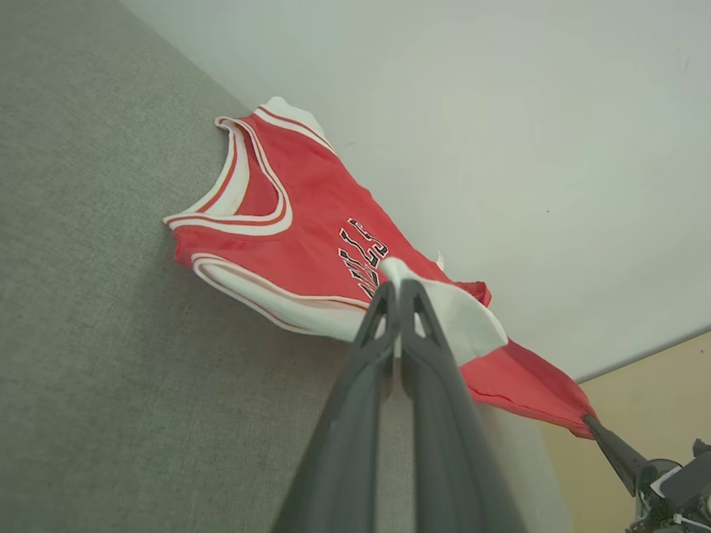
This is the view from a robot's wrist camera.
So how far is the surface at x=97, y=171 from the surface at x=544, y=340?
about 108.7 cm
Which is farther from the spot the photo was taken from, the surface at x=141, y=468 or the surface at x=97, y=171?
the surface at x=97, y=171
The surface at x=615, y=332 and the surface at x=46, y=125: distance?
about 128.3 cm
Given the surface at x=46, y=125 and the surface at x=615, y=332, return the one farther from the camera.
the surface at x=615, y=332
Which is nearest the camera out of the surface at x=544, y=340 and the surface at x=207, y=180?
the surface at x=207, y=180
